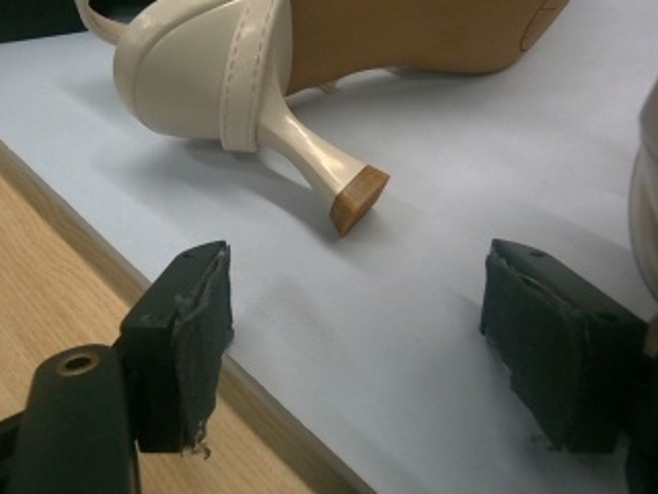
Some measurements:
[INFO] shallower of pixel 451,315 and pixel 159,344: pixel 159,344
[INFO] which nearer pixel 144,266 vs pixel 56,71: pixel 144,266
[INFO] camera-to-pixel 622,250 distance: 122 mm
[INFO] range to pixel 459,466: 87 mm
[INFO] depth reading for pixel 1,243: 134 mm
